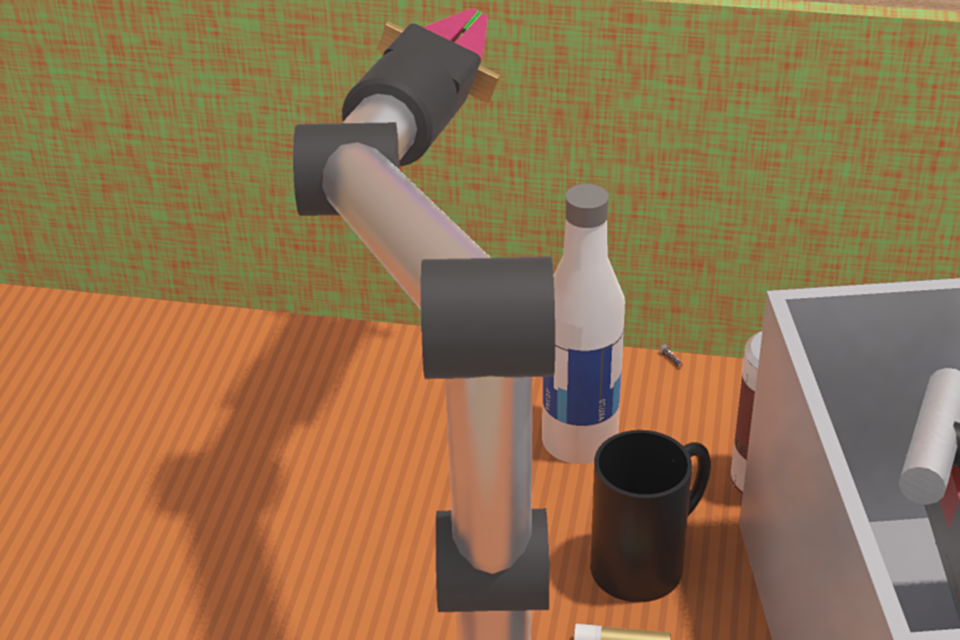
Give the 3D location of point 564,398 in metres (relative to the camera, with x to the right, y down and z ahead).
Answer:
(0.064, 0.059, 1.210)

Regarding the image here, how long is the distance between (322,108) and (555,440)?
0.564 metres

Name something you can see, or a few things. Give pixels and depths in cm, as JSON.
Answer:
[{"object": "mug", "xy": [643, 524], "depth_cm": 108.8}]

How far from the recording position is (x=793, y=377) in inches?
39.41

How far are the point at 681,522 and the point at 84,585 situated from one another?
0.430 meters

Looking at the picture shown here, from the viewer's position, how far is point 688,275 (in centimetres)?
170.8

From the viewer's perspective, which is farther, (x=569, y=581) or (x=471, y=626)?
(x=569, y=581)

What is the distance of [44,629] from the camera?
1.128 metres

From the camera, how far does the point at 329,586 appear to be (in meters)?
1.154

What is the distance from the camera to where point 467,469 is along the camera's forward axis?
0.852 metres

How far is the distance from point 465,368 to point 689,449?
382 mm

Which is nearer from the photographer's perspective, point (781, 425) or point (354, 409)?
point (781, 425)

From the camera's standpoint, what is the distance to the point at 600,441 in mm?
1237

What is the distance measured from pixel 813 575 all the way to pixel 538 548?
0.615ft

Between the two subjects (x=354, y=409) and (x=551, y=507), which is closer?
(x=551, y=507)

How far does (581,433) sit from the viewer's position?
4.026 feet

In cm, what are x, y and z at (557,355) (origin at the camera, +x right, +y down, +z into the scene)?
(5.7, 2.6, 118.8)

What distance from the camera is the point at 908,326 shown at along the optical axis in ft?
3.519
